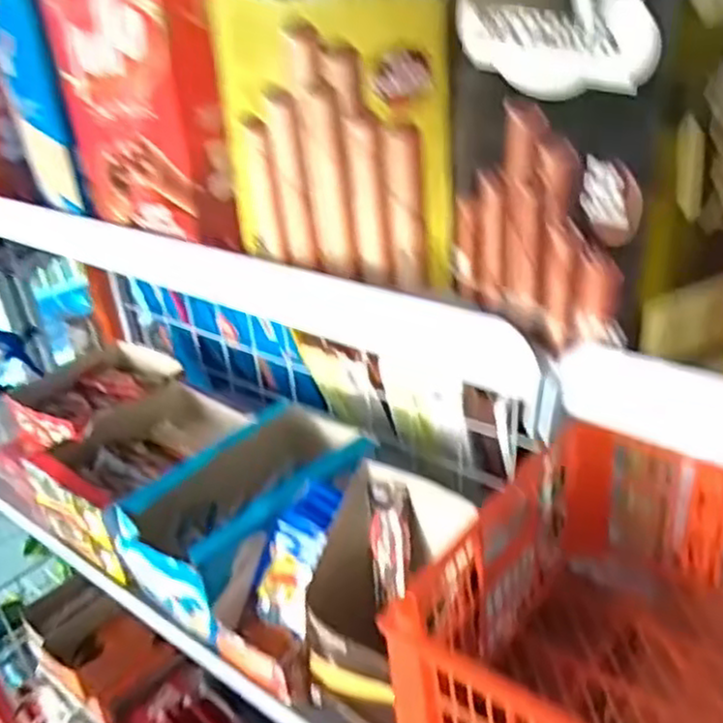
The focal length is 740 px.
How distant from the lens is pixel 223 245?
1.382ft

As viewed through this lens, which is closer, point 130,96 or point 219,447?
point 130,96

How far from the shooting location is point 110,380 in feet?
3.220

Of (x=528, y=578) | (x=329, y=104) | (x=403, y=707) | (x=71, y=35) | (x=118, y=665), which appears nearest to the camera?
(x=329, y=104)

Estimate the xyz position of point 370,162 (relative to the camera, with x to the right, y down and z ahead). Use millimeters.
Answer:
(4, -90, 341)

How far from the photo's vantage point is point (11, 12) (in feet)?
1.432

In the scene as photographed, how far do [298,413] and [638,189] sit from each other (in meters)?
0.618

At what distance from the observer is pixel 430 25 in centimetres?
31.3

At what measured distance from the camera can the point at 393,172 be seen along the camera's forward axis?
34.1 centimetres

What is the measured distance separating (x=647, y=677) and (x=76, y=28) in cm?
56.2

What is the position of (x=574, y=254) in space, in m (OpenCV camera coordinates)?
(0.077, -0.039, 0.272)

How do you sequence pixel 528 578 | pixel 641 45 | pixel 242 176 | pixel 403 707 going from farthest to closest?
pixel 528 578 > pixel 403 707 > pixel 242 176 > pixel 641 45

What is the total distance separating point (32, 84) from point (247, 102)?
191 millimetres

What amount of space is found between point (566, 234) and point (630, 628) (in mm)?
413

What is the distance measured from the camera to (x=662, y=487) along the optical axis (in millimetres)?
589

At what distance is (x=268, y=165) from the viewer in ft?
1.173

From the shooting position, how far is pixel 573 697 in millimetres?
522

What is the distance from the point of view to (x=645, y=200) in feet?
0.790

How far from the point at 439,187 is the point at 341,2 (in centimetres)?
8.6

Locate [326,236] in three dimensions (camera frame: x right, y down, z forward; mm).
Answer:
(-17, -61, 367)

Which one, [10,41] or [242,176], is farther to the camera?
[10,41]

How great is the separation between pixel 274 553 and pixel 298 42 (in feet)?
1.516

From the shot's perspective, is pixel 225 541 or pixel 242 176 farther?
pixel 225 541
